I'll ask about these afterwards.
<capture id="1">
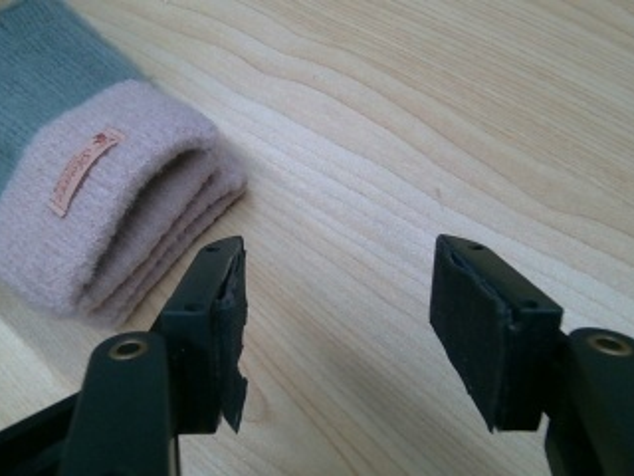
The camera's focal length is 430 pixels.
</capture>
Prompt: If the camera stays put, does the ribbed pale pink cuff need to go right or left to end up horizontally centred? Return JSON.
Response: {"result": "right"}

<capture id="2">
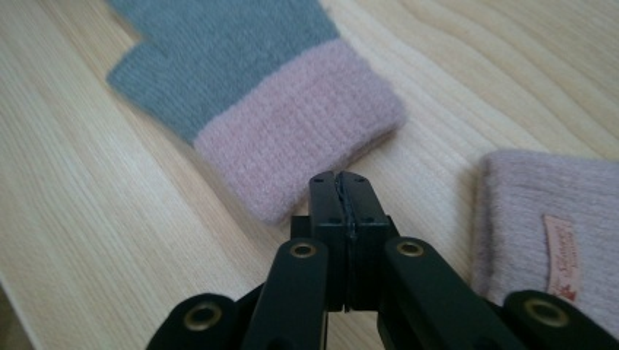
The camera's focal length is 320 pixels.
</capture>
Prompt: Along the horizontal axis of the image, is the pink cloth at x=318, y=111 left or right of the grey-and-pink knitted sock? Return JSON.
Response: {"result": "left"}

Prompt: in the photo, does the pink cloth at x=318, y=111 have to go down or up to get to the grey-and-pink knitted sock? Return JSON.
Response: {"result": "down"}

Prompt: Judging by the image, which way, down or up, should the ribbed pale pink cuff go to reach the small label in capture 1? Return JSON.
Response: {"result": "up"}

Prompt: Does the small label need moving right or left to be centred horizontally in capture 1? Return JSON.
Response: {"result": "right"}

